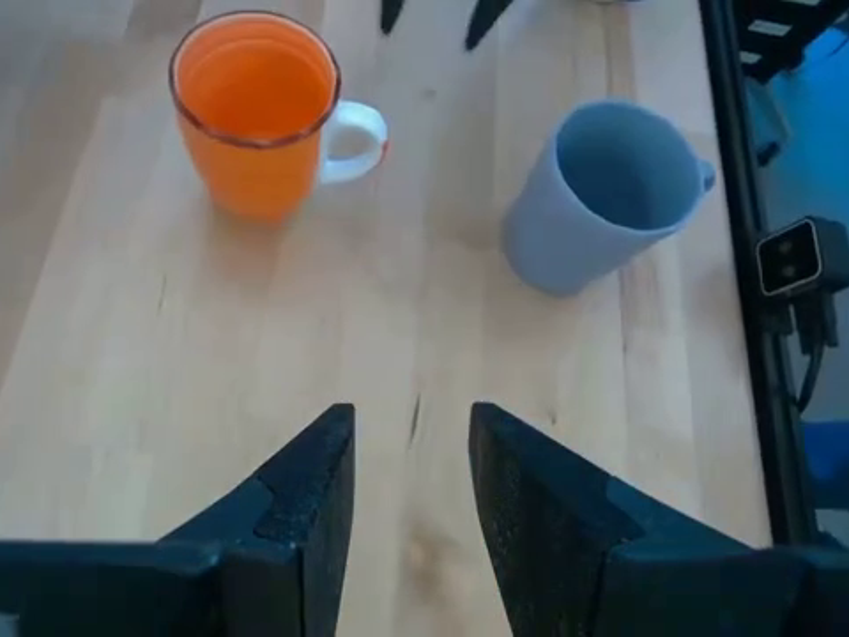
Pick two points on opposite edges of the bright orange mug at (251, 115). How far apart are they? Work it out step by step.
Real size ≈ 9.1 cm
Edges: (189, 150), (339, 67)
Size in the image = √((339 − 189)² + (150 − 67)²) = 171 px
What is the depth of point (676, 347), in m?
0.397
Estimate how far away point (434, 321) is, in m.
0.377
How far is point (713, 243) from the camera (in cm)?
43.4
